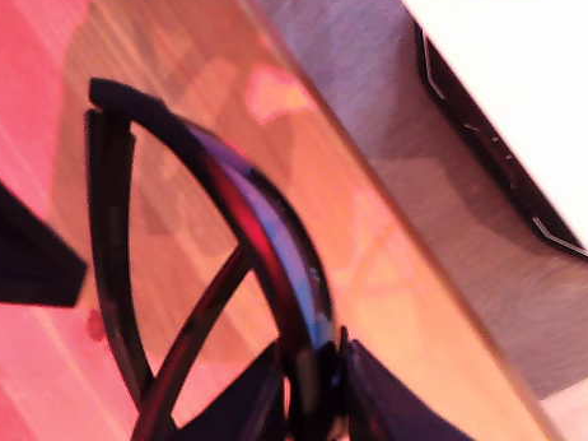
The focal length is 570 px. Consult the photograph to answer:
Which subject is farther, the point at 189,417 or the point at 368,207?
the point at 189,417

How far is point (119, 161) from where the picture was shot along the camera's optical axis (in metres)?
0.134

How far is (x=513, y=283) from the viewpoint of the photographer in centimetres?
94.0

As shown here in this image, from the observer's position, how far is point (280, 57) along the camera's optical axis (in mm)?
227

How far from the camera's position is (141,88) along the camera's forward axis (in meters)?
0.249

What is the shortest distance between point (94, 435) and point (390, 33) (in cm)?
81.9

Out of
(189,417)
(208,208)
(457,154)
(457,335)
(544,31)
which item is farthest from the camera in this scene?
(457,154)

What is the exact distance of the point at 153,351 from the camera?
10.61 inches

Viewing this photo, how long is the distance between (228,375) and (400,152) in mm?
765

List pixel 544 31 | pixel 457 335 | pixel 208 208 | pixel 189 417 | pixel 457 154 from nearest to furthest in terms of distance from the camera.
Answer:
pixel 544 31, pixel 457 335, pixel 208 208, pixel 189 417, pixel 457 154

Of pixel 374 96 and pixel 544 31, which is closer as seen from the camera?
pixel 544 31

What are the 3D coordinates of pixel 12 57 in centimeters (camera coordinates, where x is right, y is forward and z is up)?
(-13.0, 26.9, 7.5)

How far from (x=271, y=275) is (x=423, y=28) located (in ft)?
0.427

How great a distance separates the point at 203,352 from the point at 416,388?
9.6cm

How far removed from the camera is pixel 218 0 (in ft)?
0.758

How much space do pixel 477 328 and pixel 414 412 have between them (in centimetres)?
13.8

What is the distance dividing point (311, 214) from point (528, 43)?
9.8cm

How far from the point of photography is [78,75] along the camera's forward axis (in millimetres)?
258

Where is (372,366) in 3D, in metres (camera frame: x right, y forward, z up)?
(0.016, 0.115, -0.029)

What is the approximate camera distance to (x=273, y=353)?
0.123m

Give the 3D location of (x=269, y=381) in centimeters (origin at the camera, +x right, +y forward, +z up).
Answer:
(-0.5, 10.9, -3.1)

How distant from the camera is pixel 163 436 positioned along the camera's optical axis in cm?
13.8

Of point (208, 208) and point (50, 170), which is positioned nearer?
point (208, 208)
